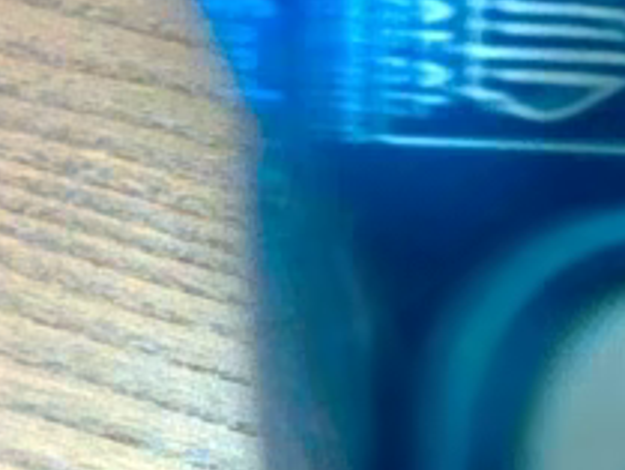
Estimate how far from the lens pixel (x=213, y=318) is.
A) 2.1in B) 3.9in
B
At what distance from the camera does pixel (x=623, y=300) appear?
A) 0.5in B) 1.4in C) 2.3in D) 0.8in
C
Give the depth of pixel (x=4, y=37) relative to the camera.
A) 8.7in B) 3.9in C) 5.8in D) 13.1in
B
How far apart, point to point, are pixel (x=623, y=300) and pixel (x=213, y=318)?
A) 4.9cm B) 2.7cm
A
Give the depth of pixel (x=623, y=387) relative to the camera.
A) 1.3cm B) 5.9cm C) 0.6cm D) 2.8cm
B
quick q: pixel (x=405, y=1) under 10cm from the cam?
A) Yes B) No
A
